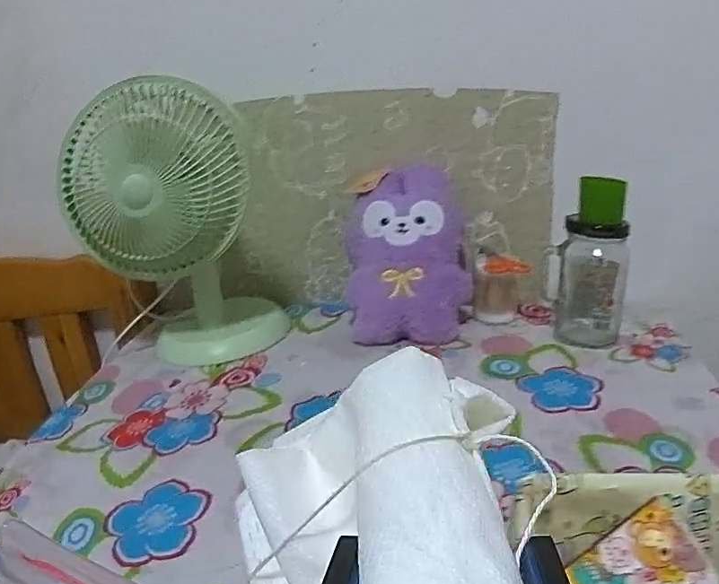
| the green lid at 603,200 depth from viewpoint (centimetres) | 53 |
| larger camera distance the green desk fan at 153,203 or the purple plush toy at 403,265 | purple plush toy |
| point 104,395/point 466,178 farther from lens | point 466,178 |
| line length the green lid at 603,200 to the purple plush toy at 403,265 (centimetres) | 23 |
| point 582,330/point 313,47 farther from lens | point 313,47 |
